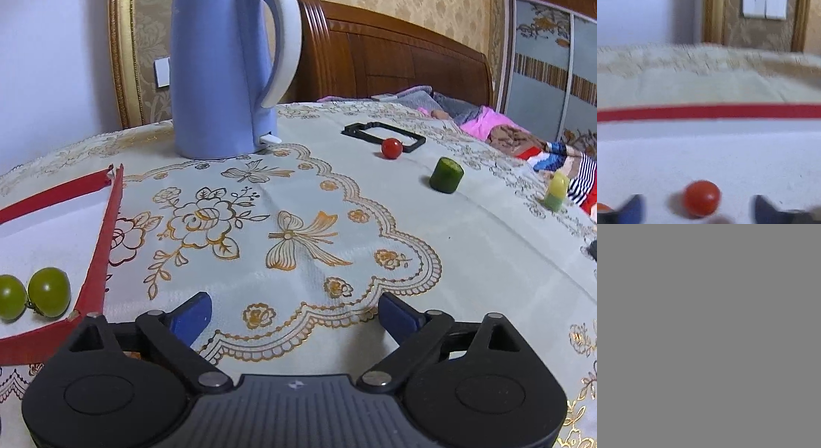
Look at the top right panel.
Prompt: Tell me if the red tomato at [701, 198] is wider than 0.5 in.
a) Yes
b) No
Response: a

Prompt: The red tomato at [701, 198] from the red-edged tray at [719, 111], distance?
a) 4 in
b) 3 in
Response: a

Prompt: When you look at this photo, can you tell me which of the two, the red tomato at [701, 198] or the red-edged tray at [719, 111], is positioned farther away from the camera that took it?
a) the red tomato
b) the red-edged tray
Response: b

